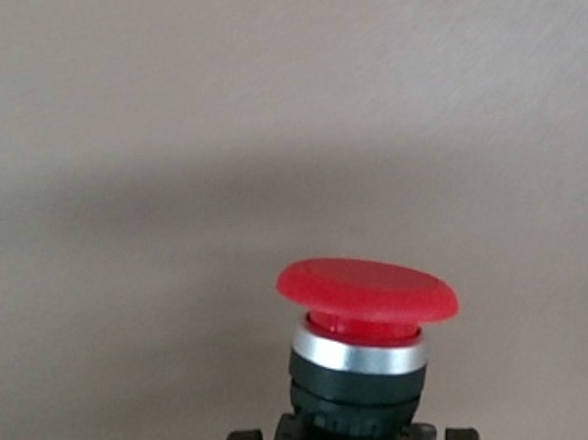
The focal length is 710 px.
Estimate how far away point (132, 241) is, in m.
0.288
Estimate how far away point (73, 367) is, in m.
0.295
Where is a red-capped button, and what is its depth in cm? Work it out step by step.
Position in the image: (364, 302)
Endpoints: (284, 295), (457, 310)
Size in the image = √((457 - 284)² + (310 - 295)²) = 174 px
True size ≈ 3.6 cm
Depth = focal length · true size / size in the image = 710 · 3.6 / 174 = 14.7 cm
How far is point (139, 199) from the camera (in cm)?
28.6
